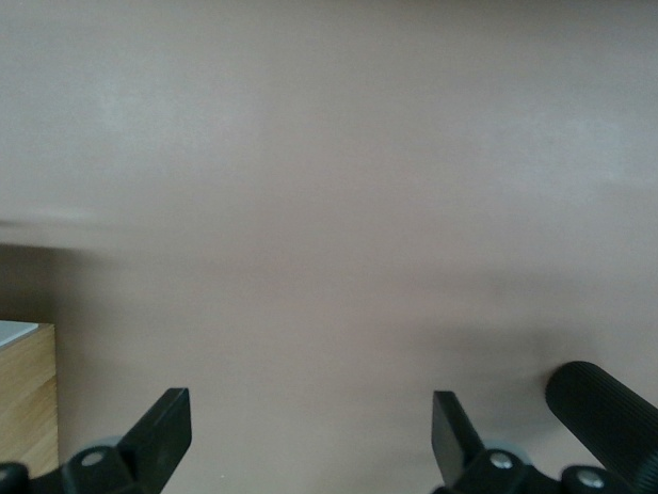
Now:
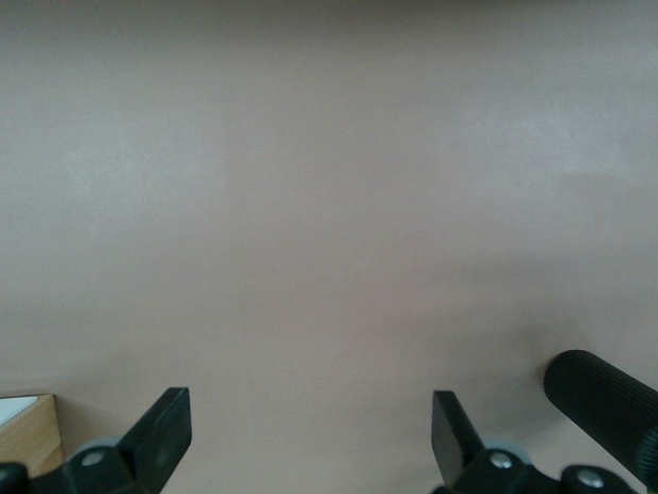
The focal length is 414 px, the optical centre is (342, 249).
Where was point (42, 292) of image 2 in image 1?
[56, 220]
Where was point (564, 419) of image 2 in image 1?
[562, 428]
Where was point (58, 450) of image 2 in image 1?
[52, 380]
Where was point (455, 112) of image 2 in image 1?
[506, 99]
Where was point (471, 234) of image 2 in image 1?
[500, 228]
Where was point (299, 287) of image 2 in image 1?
[317, 255]
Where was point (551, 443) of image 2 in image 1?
[542, 449]
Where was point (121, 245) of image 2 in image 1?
[142, 184]
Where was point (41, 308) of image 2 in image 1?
[53, 236]
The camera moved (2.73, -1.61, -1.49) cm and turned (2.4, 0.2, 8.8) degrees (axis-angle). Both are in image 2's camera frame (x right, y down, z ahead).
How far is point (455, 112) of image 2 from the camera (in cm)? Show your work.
In image 1: (506, 99)
Lens distortion: small
Corrected for the turn = (506, 99) rotated by (-2.4, -0.2, -8.8) degrees = (479, 96)
Parallax in x = 479 − 455 = 24 px
Pixels from centre = 479 − 342 = 137 px
Depth = (focal length × move right − pixels from centre × move ahead) ÷ parallax = (414 × 2.73 − 137 × (-1.49)) ÷ 24 = (1130.22 − (-204.13)) ÷ 24 = 1334.35 ÷ 24 = 55.6 cm
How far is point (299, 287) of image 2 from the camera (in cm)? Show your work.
In image 1: (317, 255)
Lens distortion: small
Corrected for the turn = (317, 255) rotated by (-2.4, -0.2, -8.8) degrees = (318, 276)
Parallax in x = 318 − 299 = 19 px
Pixels from centre = 318 − 342 = -24 px
Depth = (focal length × move right − pixels from centre × move ahead) ÷ parallax = (414 × 2.73 − (-24) × (-1.49)) ÷ 19 = (1130.22 − 35.76) ÷ 19 = 1094.46 ÷ 19 = 57.6 cm
